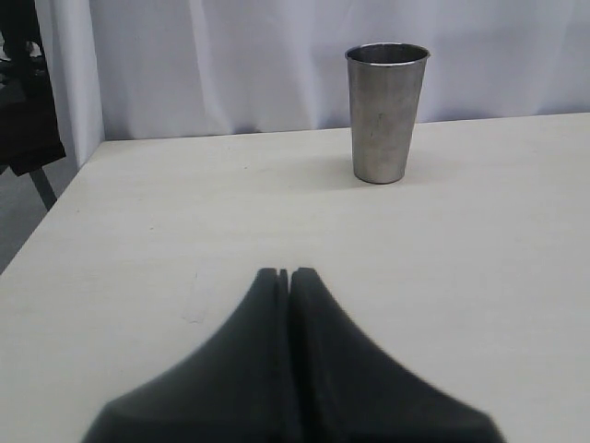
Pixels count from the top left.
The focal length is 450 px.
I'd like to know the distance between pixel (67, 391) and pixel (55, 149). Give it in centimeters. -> About 53.3 centimeters.
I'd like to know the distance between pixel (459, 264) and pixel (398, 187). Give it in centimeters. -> About 14.2 centimeters.
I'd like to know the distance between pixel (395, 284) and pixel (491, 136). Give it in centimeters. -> About 34.2 centimeters.
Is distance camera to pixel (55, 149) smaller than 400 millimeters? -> no
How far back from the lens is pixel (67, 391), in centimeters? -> Roughly 31.8 centimeters.
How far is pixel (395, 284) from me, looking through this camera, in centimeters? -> Somewhere near 39.0 centimeters.
